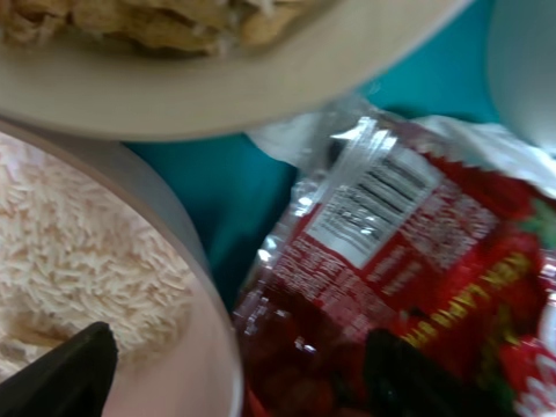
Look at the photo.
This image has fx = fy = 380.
(1) How far left or right should I steer the arm to line up with the bowl @ (191, 380)? Use cm. Format: JSON Positive means right.
Solution: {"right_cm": -1.4}
(2) How far left or right should I steer the arm to line up with the rice @ (33, 260)? Use cm. Format: JSON Positive means right.
Solution: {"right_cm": -5.8}
(3) Tell me how much farther the gripper must advance to line up with the bowl @ (191, 380). Use cm. Format: JSON
Solution: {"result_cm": 0.8}
